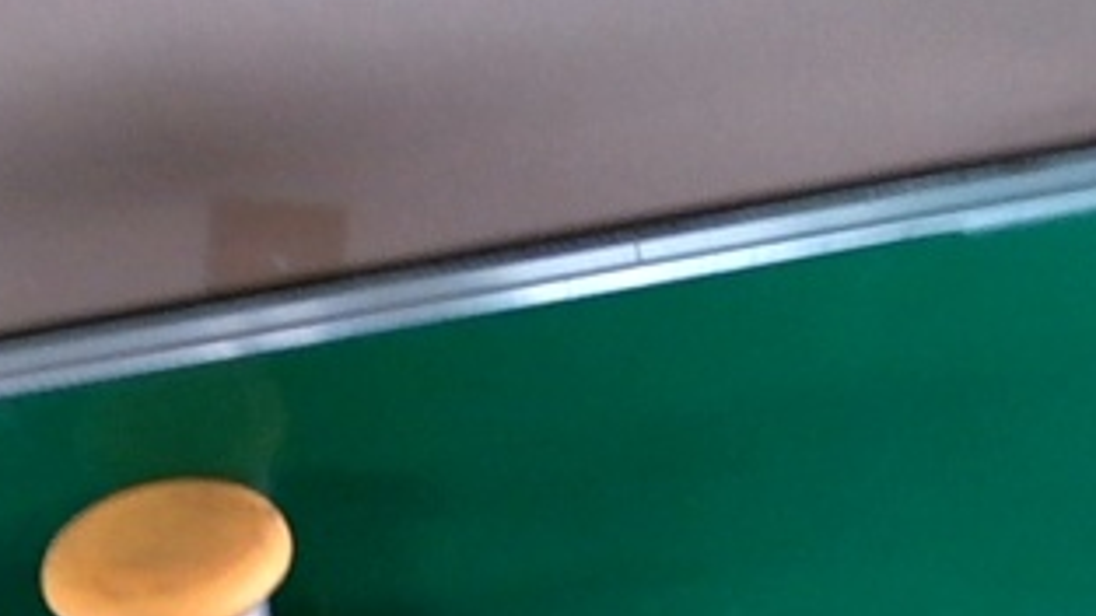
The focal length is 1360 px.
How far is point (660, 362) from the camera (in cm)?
22.3
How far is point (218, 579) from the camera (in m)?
0.206
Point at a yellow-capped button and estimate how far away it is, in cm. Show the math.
Location: (166, 561)
Endpoints: (43, 565), (288, 565)
Apparent size = 288 - 43 = 245 px
Actual size: about 3.9 cm
Depth = focal length * actual size / apparent size = 1360 * 3.9 / 245 = 21.6 cm
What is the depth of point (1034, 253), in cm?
21.9
